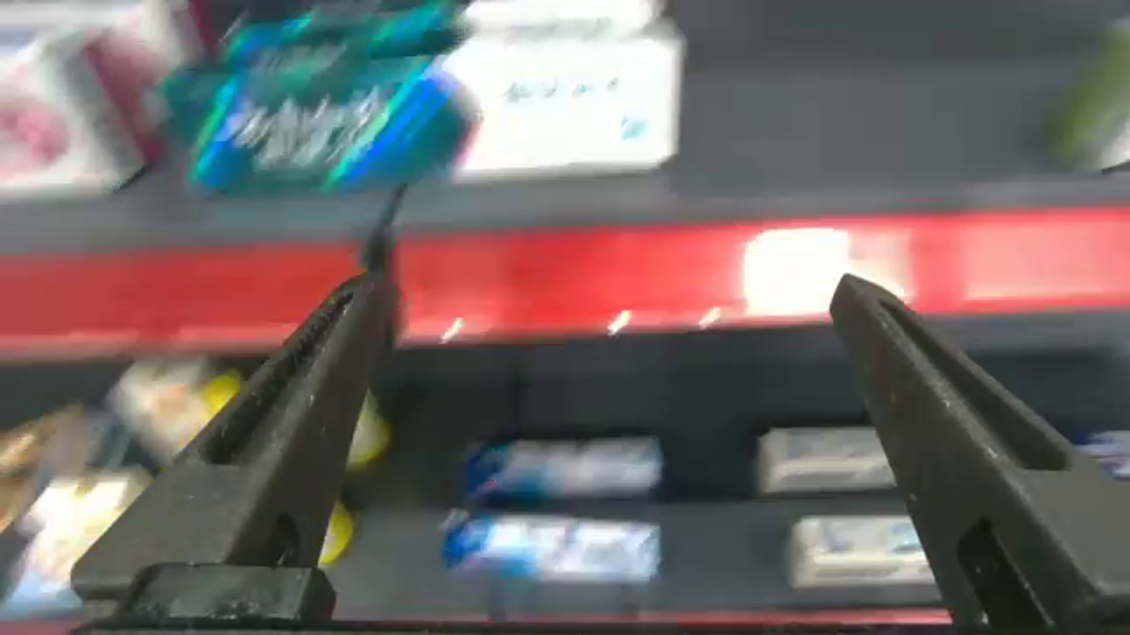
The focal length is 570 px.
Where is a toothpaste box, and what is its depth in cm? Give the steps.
Location: (67, 149)
Edges: (71, 34), (71, 193)
Span in pixels = 193 - 34 = 159 px
True span ≈ 7.1 cm
Distance = focal length · true span / span in pixels = 570 · 7.1 / 159 = 25.5 cm
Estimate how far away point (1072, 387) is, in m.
0.691
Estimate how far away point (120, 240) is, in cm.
23.7
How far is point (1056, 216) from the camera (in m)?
0.224
